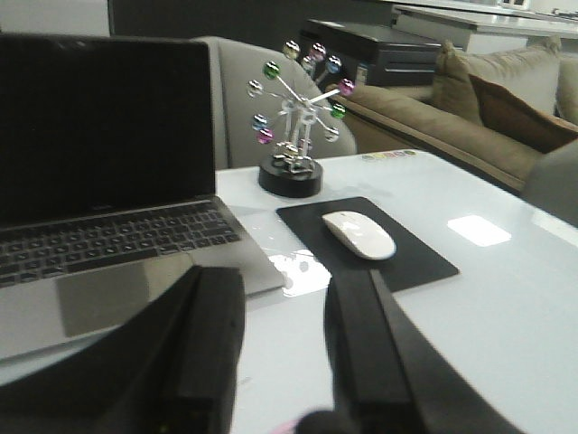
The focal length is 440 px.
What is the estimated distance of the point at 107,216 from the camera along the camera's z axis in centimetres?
55.6

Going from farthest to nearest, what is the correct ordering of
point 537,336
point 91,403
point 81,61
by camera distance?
point 81,61
point 537,336
point 91,403

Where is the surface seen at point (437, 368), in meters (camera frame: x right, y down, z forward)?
(0.026, 0.030, 0.078)

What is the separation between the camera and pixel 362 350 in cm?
8.3

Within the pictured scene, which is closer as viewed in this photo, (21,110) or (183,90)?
(21,110)

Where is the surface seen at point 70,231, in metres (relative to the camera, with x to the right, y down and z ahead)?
(-0.255, 0.041, 0.519)

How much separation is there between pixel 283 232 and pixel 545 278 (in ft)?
1.123

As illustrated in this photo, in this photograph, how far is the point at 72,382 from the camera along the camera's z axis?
0.066 meters

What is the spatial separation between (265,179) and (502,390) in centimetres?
42.4

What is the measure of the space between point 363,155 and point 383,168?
6.0 centimetres

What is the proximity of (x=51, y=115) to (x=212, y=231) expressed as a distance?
0.744 feet

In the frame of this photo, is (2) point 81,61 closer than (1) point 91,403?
No

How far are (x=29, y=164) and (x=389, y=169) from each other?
0.584 m

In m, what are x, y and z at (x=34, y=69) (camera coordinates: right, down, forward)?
(-0.277, -0.138, 0.485)

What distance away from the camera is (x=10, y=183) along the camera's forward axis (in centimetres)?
50.9

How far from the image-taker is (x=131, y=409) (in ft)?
0.214

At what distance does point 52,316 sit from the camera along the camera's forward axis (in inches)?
15.87

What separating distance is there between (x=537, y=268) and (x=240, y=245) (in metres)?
0.395

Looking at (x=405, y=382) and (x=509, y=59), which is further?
(x=509, y=59)

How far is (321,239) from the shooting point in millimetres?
585

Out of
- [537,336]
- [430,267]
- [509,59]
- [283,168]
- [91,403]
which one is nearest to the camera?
[91,403]

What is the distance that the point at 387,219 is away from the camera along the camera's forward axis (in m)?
0.660

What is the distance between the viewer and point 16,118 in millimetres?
491
